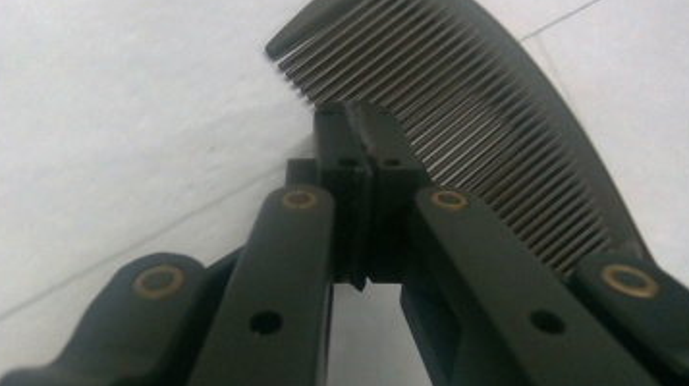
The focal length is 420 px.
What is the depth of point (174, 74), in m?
0.104
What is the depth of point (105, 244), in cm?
10.0
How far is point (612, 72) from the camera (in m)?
0.119
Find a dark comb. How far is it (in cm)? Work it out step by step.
Location: (394, 45)
Edge pixels: (317, 0), (627, 213)
Span in pixels = √((627 − 317)² + (213 − 0)²) = 376 px
Physical span ≈ 9.9 cm
Distance = focal length × physical span / span in pixels = 420 × 9.9 / 376 = 11.1 cm
